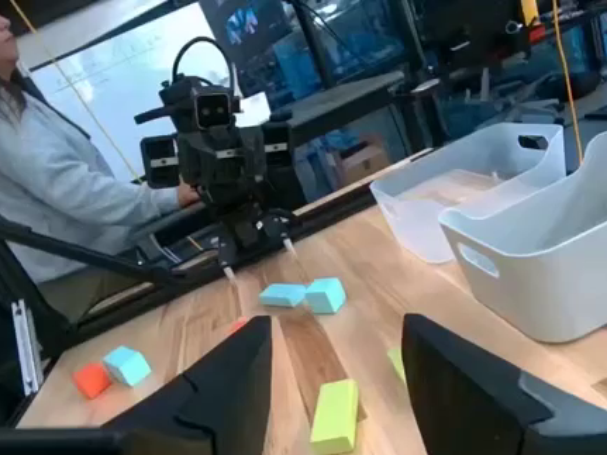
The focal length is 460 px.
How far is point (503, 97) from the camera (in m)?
3.651
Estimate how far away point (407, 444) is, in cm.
31.3
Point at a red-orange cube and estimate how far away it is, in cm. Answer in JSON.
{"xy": [92, 381], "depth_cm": 56.7}
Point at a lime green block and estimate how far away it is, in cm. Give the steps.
Position in the image: (334, 434)
Edge pixels: (314, 416), (355, 419)
Size in pixels = sqrt((355 - 314)^2 + (419 - 416)^2) = 41 px
Physical size: about 3.2 cm
Depth = focal length * physical size / size in pixels = 460 * 3.2 / 41 = 35.9 cm
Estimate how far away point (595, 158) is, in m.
0.433
